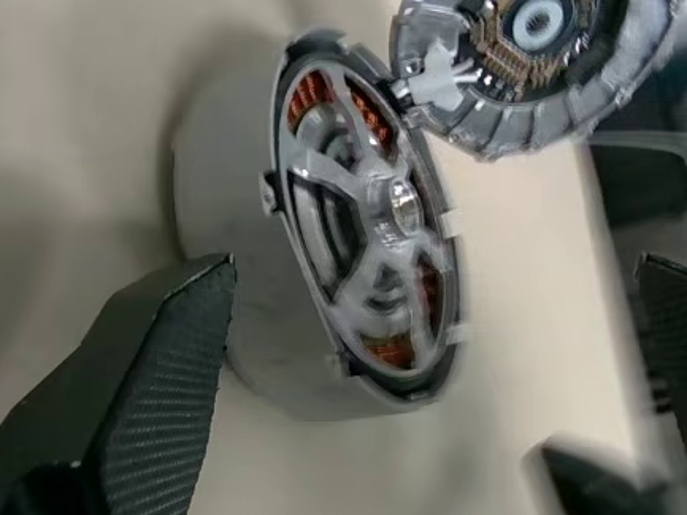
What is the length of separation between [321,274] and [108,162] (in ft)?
0.145

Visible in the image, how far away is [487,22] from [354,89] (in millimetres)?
45

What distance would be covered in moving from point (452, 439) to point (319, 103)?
0.135m

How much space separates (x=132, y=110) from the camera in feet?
0.403

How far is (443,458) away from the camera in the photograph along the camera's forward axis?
0.217 meters

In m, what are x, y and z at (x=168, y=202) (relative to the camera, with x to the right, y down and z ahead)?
(-0.034, -0.011, 0.126)

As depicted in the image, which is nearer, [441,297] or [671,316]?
[671,316]

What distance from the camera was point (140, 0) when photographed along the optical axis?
0.438ft

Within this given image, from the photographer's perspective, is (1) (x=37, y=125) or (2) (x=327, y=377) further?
(2) (x=327, y=377)

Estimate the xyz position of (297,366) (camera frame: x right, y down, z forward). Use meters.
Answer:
(-0.009, 0.021, 0.124)

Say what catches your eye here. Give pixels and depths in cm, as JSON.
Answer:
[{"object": "housing", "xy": [356, 251], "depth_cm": 14.2}]

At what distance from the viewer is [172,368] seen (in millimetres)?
77

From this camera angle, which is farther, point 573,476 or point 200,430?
point 573,476

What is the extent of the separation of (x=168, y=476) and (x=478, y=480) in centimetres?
18.1

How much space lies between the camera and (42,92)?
0.106m

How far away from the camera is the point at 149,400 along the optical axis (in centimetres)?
7.0

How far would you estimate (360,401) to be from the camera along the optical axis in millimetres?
132

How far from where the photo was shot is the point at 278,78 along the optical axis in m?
0.123
